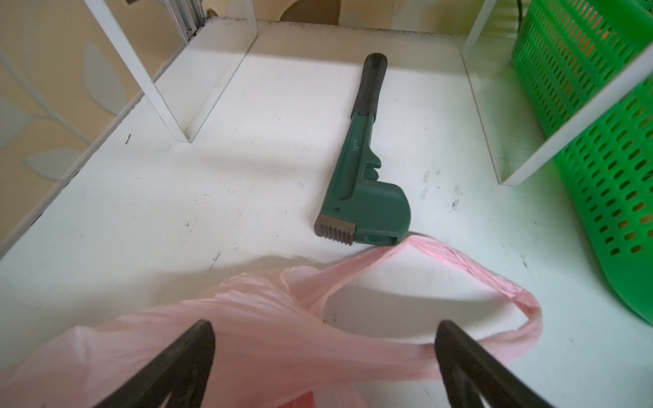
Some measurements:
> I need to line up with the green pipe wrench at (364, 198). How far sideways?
right by 0.028 metres
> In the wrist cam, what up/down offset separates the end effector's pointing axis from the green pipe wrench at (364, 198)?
up by 0.021 metres
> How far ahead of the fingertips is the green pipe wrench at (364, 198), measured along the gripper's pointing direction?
0.081 metres
